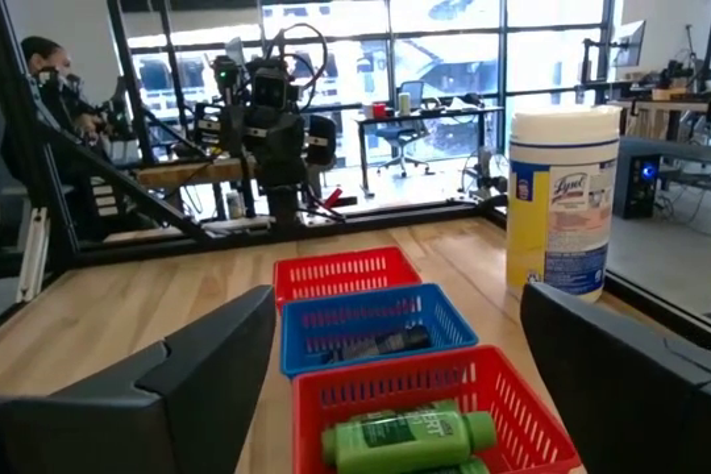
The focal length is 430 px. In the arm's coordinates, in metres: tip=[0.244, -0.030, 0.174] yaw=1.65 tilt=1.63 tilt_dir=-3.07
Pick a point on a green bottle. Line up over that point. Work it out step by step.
Green bottle: at (424, 440)
Where the gripper would land: below the image
Error right in the image ≈ 0.008 m
Error up in the image ≈ 0.106 m
Image right, in the arm's axes = (cos(yaw), sin(yaw)) = (cos(1.65), sin(1.65)) = (-0.079, 0.997)
Image up, in the arm's axes = (-sin(yaw), cos(yaw)) = (-0.997, -0.079)
Move = error right × image right + error up × image up = 0.008 × (-0.079, 0.997) + 0.106 × (-0.997, -0.079) = (-0.106, 0.000) m
Goal = tip + move = (0.244, -0.030) + (-0.106, 0.000) = (0.138, -0.030) m
Distance to move = √((-0.106)² + 0.000²) = 0.106 m
Lined up to begin with (within 0.02 m)? 0.106 ≥ 0.02, so no
